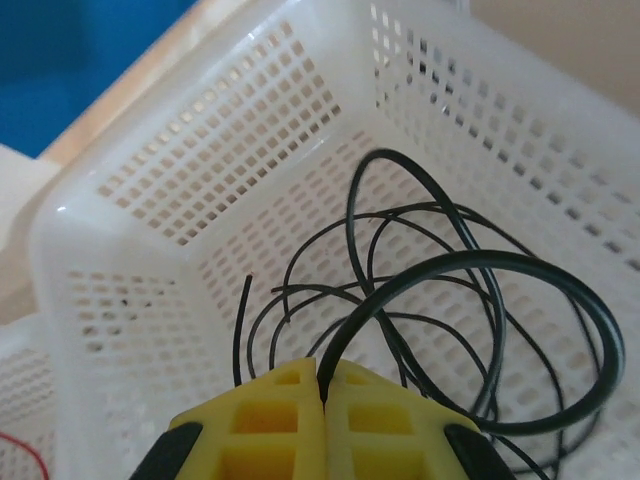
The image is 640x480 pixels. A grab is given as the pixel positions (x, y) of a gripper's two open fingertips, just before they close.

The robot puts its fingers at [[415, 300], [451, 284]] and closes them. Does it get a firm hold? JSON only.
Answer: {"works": false, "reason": "misses"}

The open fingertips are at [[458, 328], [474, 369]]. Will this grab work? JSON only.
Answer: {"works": false, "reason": "slips"}

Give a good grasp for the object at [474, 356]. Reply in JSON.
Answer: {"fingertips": [[448, 357], [485, 339]]}

